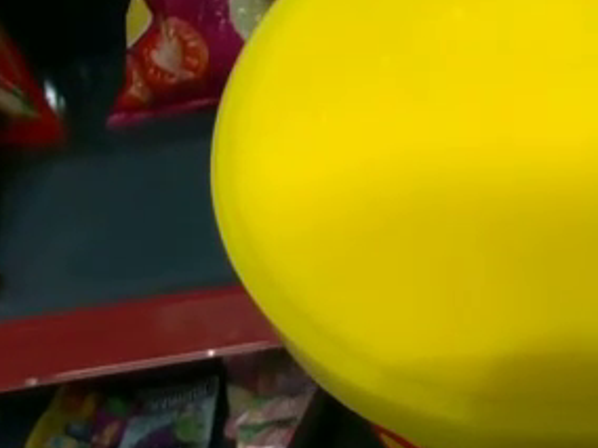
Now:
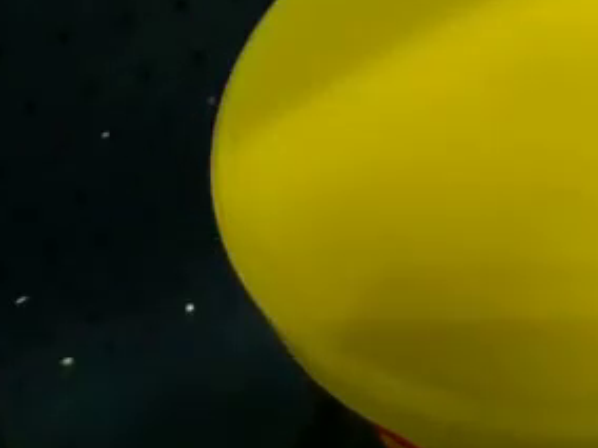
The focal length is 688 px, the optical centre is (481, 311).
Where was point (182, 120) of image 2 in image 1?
out of view
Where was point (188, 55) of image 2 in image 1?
out of view
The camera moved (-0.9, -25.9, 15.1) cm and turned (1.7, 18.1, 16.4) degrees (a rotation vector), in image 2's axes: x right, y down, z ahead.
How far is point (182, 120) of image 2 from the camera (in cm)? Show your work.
Same point in image 1: out of view, so can't triangulate
Estimated depth ≈ 34.1 cm
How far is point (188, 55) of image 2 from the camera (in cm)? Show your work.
Same point in image 1: out of view, so can't triangulate
Estimated depth ≈ 32.4 cm
